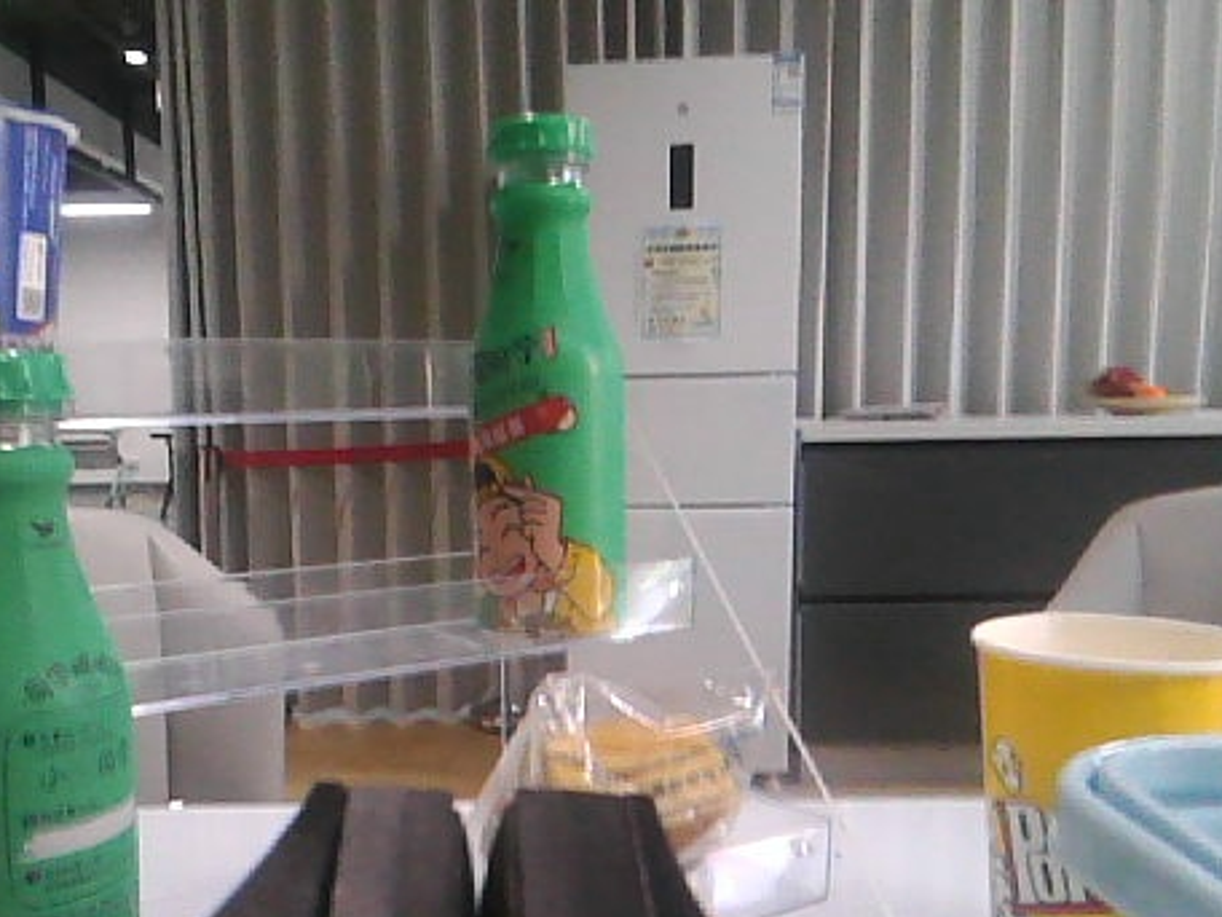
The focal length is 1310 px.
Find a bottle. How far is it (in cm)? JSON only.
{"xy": [550, 368], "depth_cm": 51.9}
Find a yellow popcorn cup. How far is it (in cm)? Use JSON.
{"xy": [1075, 682], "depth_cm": 55.7}
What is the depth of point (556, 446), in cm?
52.1
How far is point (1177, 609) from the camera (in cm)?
165.5
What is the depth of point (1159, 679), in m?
0.542
